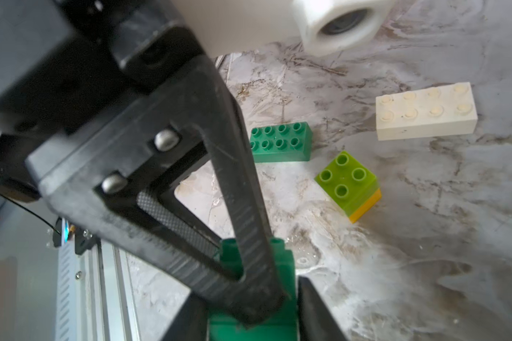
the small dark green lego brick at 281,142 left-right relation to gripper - Right.
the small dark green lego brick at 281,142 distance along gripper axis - 15.8 centimeters.
